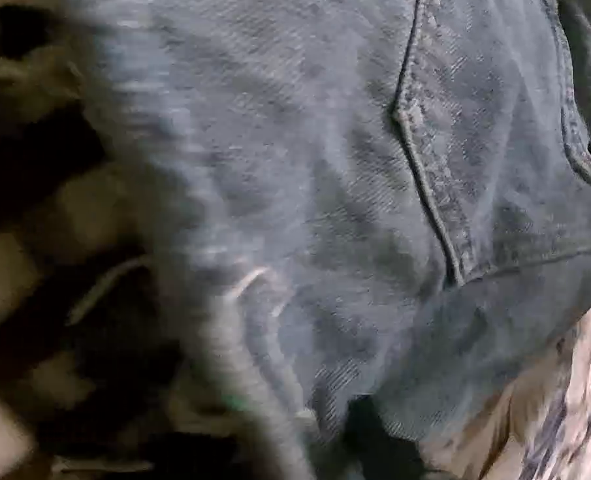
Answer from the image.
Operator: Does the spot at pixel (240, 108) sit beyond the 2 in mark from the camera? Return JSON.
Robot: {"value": true}
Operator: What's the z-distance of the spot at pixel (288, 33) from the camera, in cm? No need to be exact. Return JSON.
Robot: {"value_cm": 11}
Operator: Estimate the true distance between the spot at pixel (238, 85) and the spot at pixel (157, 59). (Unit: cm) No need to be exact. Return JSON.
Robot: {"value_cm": 2}
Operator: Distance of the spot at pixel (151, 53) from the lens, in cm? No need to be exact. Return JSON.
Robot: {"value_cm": 9}
